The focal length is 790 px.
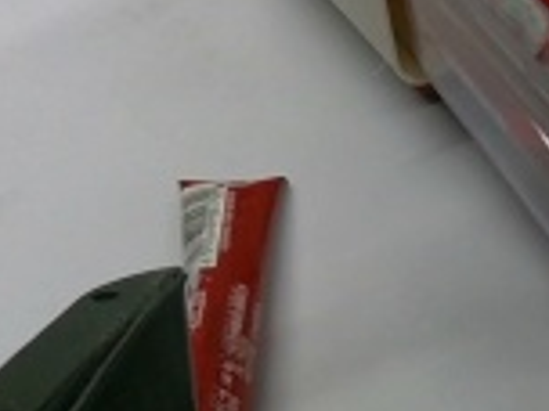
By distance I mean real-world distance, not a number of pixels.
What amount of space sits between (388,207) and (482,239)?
26 mm

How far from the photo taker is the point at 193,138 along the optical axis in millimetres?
229

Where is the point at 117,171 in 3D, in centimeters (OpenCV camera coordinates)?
(-4.1, -0.9, 22.9)

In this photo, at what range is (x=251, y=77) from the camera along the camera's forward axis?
0.242 meters

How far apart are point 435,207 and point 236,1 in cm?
12.1

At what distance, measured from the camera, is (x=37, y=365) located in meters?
0.079

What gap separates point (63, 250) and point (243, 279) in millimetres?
63

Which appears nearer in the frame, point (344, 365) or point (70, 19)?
point (344, 365)

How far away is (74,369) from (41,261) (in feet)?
0.462

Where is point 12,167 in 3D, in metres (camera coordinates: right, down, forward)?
(-0.073, -0.010, 0.244)

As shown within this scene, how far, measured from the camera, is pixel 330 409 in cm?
15.7

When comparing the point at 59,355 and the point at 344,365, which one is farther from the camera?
the point at 344,365

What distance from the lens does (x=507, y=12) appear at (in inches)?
5.12

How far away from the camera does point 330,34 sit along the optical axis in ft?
0.805

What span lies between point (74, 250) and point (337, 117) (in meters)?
0.076

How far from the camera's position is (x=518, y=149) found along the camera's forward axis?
15.3cm

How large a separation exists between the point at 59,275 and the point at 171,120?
57mm

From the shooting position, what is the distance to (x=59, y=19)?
0.296 m

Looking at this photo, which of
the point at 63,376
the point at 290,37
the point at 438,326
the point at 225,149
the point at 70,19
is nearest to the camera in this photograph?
the point at 63,376

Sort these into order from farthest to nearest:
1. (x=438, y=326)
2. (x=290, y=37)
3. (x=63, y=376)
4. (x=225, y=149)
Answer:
(x=290, y=37) > (x=225, y=149) > (x=438, y=326) > (x=63, y=376)

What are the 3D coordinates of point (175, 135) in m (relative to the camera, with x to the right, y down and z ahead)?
(-0.027, -0.020, 0.233)

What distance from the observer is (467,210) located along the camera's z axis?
0.182 m

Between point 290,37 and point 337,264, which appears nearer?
point 337,264
